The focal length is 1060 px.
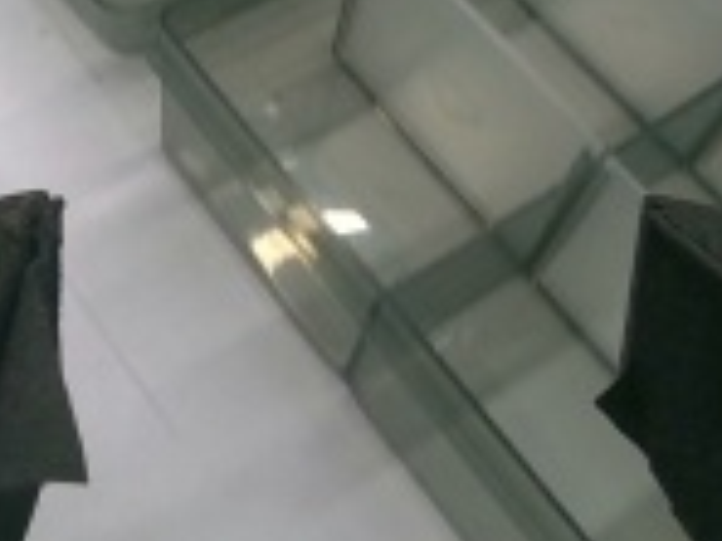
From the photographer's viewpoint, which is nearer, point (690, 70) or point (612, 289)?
point (612, 289)

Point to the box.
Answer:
(665,99)

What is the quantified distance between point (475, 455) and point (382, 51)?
0.307 feet

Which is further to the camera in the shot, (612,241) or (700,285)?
(612,241)

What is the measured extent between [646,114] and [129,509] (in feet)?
0.455

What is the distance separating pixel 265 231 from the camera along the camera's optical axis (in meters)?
0.205

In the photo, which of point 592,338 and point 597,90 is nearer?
point 592,338

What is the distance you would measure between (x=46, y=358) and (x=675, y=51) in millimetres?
169

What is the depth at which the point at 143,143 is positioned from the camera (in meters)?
0.216

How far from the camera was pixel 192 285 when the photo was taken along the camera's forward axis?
20.3 centimetres

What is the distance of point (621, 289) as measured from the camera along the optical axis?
19.8cm

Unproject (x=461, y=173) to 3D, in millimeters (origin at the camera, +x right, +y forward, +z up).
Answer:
(20, 219, 20)

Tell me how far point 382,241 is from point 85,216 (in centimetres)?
6.0

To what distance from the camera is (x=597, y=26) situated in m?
0.237

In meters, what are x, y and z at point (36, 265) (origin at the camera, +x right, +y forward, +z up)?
(-0.029, 0.091, 0.000)

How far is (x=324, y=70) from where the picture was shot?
231 mm

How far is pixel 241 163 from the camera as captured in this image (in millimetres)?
176

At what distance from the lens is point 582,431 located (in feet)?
0.673
